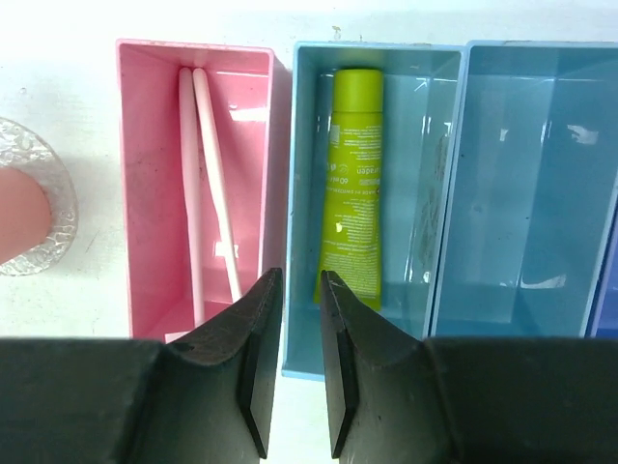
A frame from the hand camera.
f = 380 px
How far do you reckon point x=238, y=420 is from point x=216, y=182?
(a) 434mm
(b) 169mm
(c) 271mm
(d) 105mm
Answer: b
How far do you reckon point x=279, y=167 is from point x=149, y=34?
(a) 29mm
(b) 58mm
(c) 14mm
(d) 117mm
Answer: d
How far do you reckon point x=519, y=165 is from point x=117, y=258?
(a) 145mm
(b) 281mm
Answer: b
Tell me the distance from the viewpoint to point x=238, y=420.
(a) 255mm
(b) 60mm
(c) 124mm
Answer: b
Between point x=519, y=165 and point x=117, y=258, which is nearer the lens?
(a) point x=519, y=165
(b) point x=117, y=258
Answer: a
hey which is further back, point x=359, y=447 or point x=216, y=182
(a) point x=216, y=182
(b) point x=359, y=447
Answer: a
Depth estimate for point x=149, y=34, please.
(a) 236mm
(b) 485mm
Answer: a
